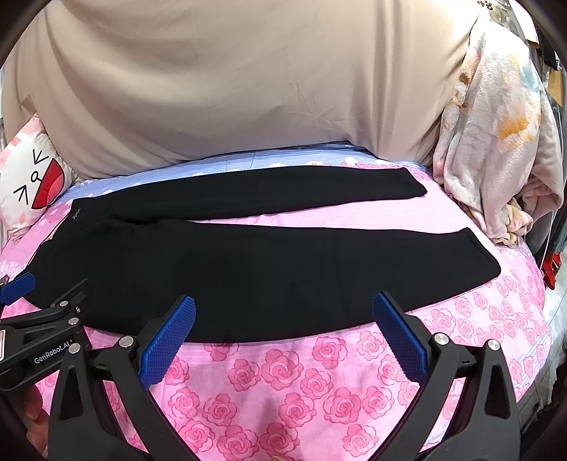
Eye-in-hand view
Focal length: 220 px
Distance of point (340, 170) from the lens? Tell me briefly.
Estimated at 46.9 centimeters.
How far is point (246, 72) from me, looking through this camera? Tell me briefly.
Estimated at 35.6 centimeters.
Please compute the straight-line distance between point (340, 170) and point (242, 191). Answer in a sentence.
They're about 22.7 centimeters apart.
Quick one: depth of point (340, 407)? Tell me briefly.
About 13.7 centimeters.
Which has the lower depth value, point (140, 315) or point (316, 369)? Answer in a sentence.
I'd say point (316, 369).
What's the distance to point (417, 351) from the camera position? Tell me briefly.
About 6.1 centimeters.
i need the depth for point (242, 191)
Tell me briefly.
Roughly 39.3 centimeters.
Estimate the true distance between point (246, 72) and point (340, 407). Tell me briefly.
Estimated: 53.6 centimeters.
